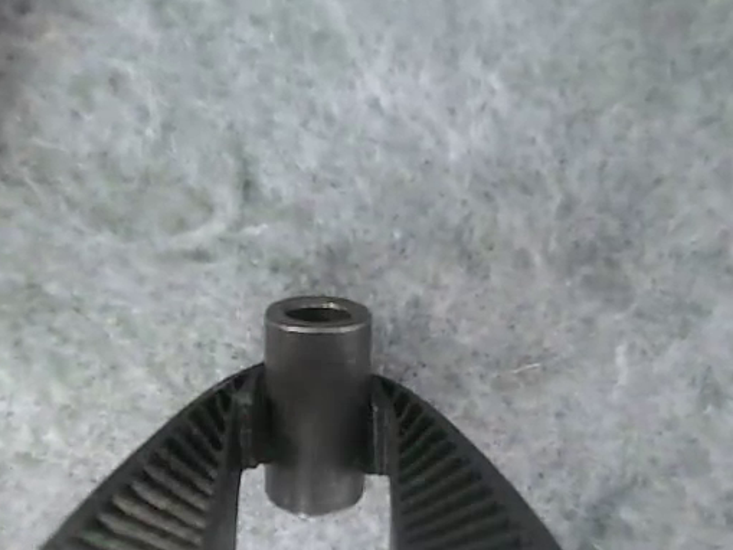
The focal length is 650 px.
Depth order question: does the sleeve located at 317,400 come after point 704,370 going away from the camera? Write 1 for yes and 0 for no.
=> 0
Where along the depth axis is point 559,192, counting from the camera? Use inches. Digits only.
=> 4.9
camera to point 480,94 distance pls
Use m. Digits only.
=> 0.121
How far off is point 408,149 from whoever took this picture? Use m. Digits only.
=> 0.122
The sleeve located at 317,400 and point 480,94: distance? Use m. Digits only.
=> 0.063
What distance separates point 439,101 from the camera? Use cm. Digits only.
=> 12.1
